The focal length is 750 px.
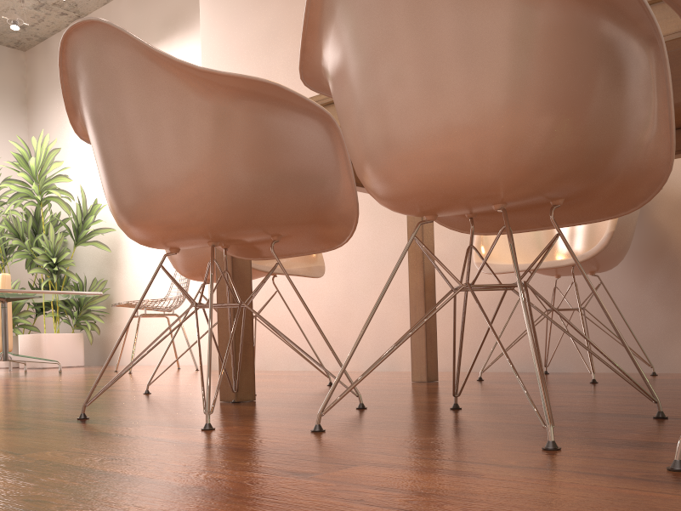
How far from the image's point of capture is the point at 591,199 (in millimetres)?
1518

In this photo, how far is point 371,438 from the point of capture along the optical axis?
50.6 inches

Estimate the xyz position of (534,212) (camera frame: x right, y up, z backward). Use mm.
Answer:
(414, 91, -1612)

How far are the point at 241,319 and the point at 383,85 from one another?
1.07 m

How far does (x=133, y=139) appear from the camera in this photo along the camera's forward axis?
65.5 inches

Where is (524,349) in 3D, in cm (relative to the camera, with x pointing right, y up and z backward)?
(85, -44, -344)

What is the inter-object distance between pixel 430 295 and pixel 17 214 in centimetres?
580

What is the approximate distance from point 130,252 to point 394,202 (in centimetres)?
594

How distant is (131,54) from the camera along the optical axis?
63.9 inches

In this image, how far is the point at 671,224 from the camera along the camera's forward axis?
304cm

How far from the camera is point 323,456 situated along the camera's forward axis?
1101 mm

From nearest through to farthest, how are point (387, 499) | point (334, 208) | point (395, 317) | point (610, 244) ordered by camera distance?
point (387, 499), point (334, 208), point (610, 244), point (395, 317)

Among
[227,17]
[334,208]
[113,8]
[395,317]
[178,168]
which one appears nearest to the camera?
[178,168]

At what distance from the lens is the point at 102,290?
707 centimetres

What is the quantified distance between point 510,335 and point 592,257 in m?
0.97

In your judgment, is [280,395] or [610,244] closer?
[280,395]

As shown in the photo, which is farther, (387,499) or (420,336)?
(420,336)

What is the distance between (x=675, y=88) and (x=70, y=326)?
688cm

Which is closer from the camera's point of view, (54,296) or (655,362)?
(655,362)

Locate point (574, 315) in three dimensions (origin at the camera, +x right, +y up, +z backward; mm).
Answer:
(1036, -263, -3290)

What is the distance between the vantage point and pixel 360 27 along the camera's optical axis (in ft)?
4.38

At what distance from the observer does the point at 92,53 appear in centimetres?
168

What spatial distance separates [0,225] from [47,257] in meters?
0.50
